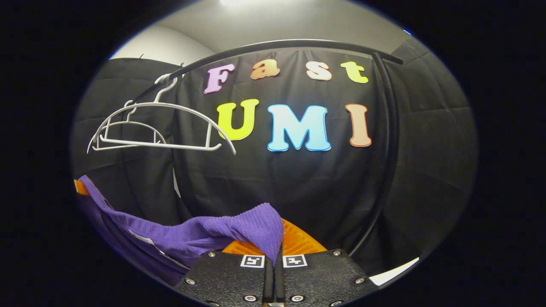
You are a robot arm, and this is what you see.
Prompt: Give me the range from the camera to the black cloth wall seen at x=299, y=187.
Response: ~758 millimetres

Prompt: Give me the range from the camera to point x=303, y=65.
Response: ~806 millimetres

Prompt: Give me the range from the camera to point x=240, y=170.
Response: ~817 millimetres

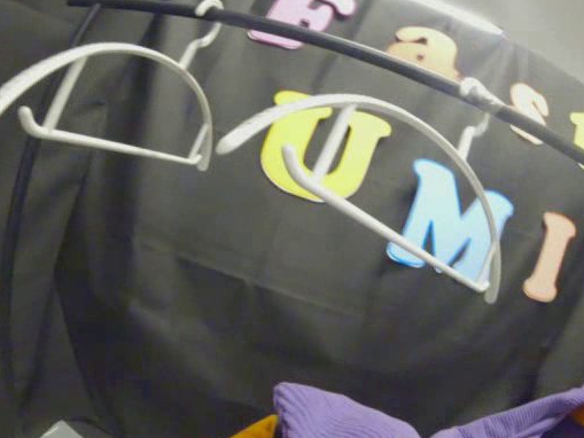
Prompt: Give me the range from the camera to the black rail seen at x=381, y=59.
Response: ~307 millimetres

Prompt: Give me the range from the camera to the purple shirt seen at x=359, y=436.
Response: ~108 millimetres

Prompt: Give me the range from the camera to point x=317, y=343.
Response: ~887 millimetres

